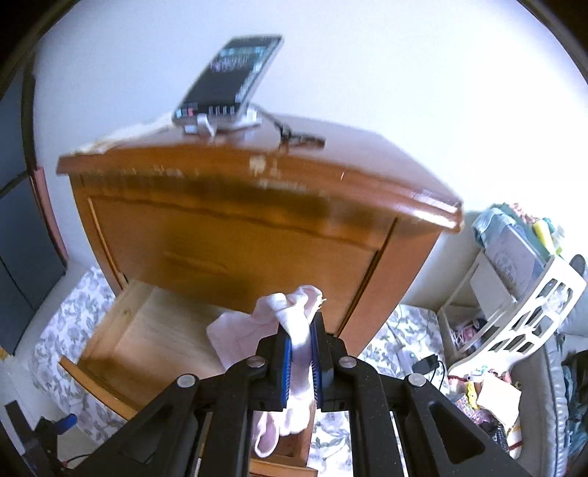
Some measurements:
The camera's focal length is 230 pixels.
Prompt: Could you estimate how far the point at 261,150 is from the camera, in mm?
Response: It's roughly 138 mm from the lens.

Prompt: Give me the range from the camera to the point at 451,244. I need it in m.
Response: It's 0.560 m away.

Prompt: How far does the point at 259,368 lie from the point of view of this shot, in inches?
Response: 2.9 in from the camera.

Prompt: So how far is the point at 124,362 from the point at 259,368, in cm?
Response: Roughly 37.6 cm.

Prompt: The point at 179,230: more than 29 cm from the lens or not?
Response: no

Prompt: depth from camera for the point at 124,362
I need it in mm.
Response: Around 273 mm.

